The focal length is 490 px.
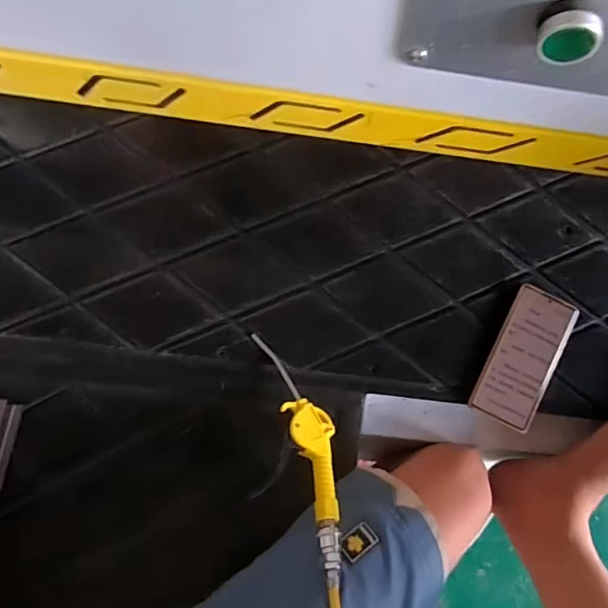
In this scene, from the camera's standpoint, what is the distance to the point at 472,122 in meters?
0.322

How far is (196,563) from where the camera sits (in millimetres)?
536

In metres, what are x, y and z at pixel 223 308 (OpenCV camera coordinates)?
(-0.091, 0.006, 0.591)

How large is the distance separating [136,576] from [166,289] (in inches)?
12.30

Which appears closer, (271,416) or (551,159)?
(551,159)

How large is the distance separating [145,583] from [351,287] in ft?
1.287

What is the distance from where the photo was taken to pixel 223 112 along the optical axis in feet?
1.188

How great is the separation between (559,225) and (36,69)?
0.541m

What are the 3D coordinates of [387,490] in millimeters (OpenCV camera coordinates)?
(88, 193, 490)

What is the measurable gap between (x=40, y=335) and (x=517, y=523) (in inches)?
22.82

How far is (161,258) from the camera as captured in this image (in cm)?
60.4

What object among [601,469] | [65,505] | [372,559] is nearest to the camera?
[372,559]

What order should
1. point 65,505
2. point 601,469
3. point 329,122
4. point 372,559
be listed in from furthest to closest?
point 65,505 > point 601,469 > point 372,559 > point 329,122

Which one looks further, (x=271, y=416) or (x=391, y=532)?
(x=271, y=416)

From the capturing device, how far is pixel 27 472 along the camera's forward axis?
1.860 ft

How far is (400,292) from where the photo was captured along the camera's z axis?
58.5 centimetres

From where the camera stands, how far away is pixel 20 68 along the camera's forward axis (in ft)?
1.181

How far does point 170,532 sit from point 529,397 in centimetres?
43.1

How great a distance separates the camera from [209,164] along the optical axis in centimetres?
62.1

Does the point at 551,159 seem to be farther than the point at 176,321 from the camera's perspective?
No

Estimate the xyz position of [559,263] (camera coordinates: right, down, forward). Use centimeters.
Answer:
(31.6, -4.9, 56.7)

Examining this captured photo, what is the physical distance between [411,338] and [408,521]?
7.82 inches

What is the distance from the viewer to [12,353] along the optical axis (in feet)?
1.949
